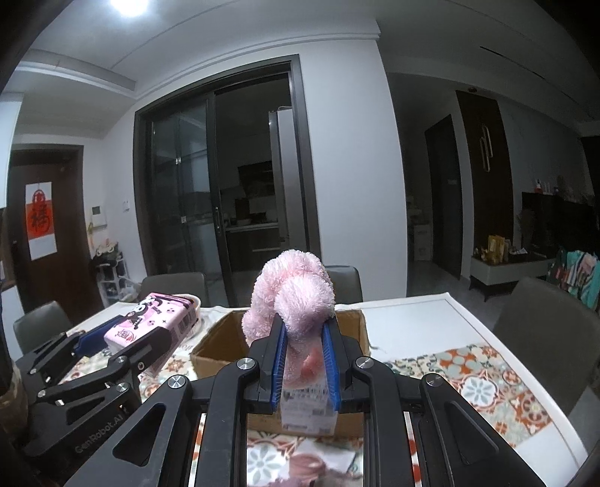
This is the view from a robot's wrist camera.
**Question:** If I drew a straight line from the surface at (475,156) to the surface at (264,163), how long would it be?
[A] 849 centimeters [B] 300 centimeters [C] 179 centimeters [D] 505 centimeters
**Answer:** [B] 300 centimeters

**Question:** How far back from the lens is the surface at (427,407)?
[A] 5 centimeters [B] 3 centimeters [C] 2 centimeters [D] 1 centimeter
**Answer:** [A] 5 centimeters

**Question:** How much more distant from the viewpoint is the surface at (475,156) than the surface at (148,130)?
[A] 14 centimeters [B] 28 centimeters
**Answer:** [B] 28 centimeters

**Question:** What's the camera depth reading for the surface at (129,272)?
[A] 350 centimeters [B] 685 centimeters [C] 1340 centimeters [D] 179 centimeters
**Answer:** [D] 179 centimeters

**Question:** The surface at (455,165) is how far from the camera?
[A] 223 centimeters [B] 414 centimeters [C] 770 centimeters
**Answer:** [A] 223 centimeters

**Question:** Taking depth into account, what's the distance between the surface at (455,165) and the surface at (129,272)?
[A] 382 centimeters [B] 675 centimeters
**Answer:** [A] 382 centimeters

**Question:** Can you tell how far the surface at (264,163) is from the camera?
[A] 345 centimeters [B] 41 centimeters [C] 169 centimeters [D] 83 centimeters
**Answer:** [A] 345 centimeters

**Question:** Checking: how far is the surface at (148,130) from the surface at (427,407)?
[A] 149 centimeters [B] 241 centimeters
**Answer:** [B] 241 centimeters

